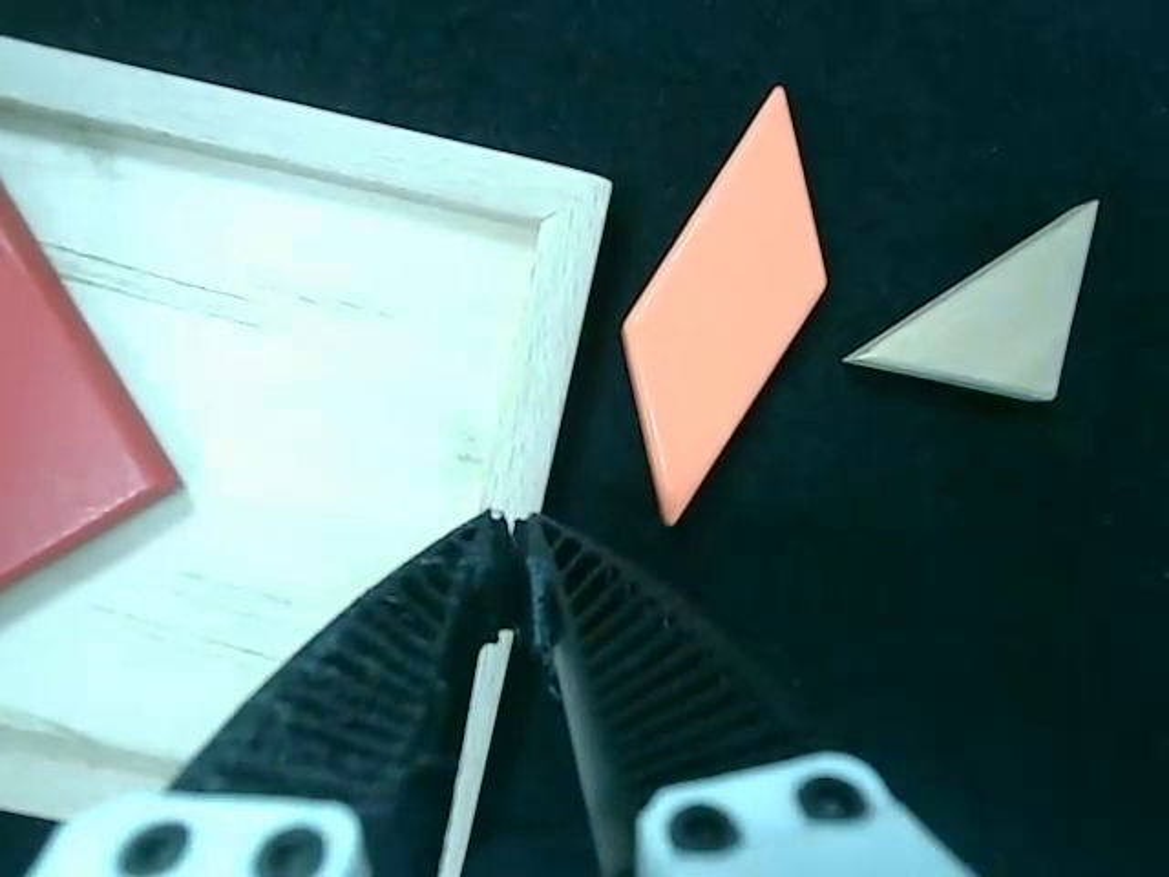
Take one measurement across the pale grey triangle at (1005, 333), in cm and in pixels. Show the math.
Real span ≈ 2.5 cm
Edges: (968, 276), (1049, 399)
Apparent span = sqrt((1049 - 968)^2 + (399 - 276)^2) = 147 px
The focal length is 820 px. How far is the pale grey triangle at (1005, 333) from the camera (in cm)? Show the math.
Distance = focal length * real span / apparent span = 820 * 2.5 / 147 = 13.9 cm
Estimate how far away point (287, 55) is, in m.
0.141
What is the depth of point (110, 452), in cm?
13.9
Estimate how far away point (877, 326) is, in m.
0.146
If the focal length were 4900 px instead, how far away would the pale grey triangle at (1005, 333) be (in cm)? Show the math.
Distance = focal length * real span / apparent span = 4900 * 2.5 / 147 = 83.3 cm
